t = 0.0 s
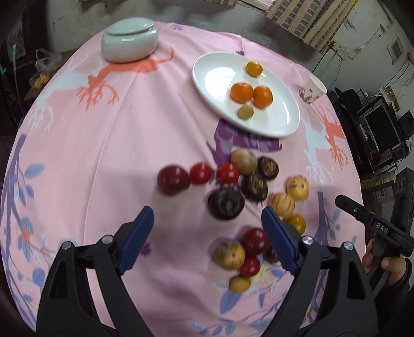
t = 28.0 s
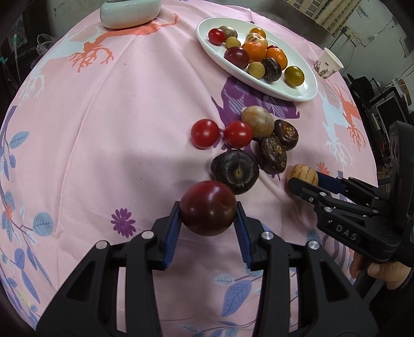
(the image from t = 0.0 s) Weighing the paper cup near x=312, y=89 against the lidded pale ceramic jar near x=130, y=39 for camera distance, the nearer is the lidded pale ceramic jar.
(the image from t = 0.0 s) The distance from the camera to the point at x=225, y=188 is 0.206 m.
